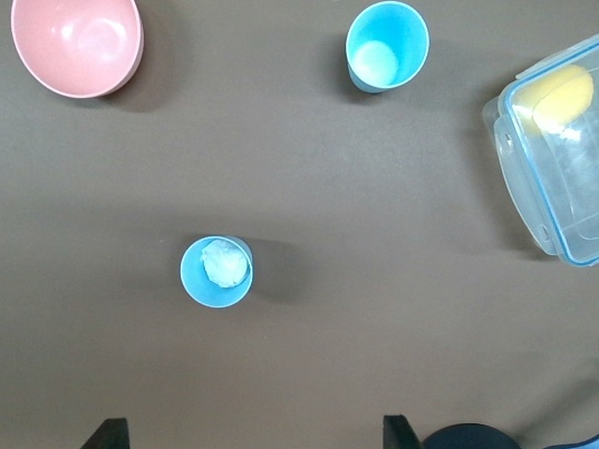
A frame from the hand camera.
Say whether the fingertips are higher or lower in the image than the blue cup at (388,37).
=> lower
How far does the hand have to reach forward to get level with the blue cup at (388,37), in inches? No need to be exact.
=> about 13 in
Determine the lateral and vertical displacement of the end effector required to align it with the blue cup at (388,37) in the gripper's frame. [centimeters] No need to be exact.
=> right: 12 cm and up: 27 cm
